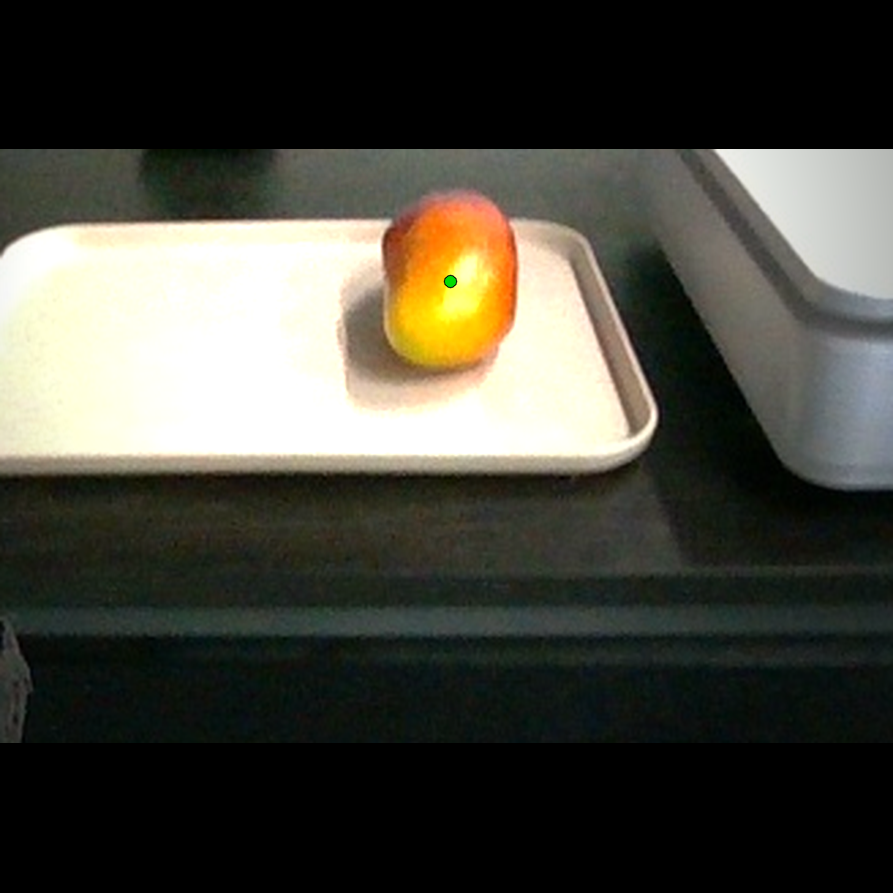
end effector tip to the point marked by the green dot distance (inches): 14.1
